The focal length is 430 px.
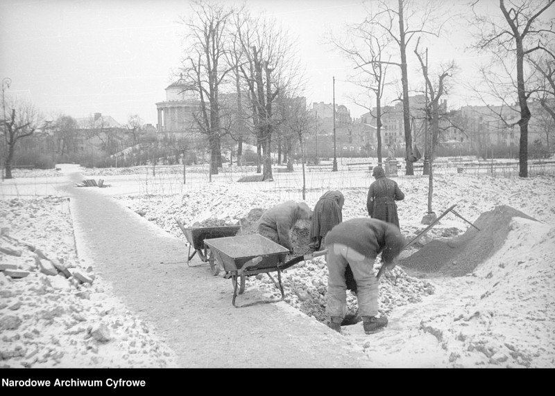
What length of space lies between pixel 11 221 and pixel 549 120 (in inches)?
528

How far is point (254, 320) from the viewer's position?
4.79 metres

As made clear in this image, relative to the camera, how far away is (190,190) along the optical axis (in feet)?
50.8

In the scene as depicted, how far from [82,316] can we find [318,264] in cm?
390

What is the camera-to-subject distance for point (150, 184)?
922 inches

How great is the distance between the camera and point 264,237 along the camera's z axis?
6.51 meters

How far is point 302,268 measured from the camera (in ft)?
23.2

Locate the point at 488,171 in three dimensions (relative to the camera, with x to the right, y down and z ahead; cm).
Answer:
(1253, -159, 2569)

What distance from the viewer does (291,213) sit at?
6949 millimetres

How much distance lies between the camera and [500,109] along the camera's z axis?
16.1 meters

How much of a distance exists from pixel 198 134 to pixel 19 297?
2853 centimetres

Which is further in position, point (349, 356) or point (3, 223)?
point (3, 223)

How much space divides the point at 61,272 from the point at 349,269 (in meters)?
3.82

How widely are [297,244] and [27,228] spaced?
644cm

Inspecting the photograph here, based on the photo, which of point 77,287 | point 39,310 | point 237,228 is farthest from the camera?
point 237,228

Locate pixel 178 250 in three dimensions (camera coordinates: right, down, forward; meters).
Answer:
(-2.00, 1.06, 8.74)

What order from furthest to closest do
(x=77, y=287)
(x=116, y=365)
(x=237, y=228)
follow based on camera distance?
(x=237, y=228) > (x=77, y=287) > (x=116, y=365)

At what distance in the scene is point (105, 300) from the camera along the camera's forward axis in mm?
5328

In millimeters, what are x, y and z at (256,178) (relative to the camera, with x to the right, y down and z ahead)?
(-1130, -1055, 23047)

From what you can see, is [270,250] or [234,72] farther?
[234,72]

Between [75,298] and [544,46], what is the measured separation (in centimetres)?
912

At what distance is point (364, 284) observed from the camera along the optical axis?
187 inches
